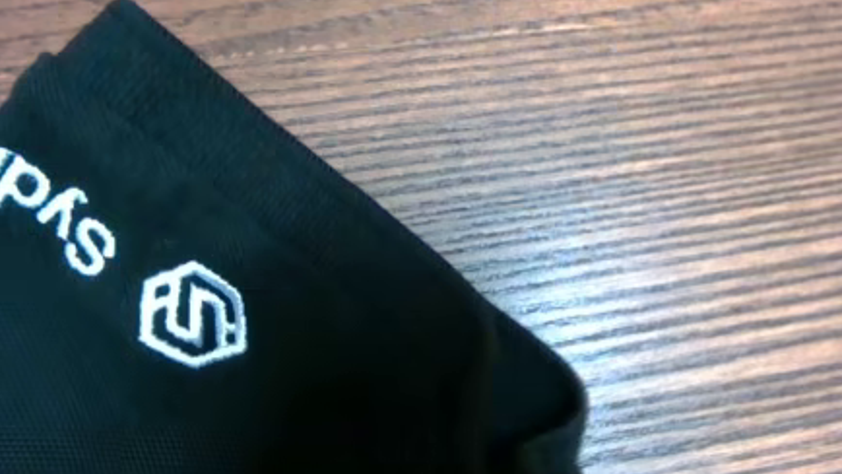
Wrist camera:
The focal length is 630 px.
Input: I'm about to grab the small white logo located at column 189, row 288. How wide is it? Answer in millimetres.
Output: Approximately 17 millimetres.
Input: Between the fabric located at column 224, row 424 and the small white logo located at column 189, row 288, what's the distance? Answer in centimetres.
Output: About 2.4 centimetres apart.
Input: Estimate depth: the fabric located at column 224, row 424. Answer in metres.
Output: The depth is 0.106 metres.
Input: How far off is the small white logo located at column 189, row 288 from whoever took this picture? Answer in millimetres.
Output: The camera is 109 millimetres from the small white logo located at column 189, row 288.
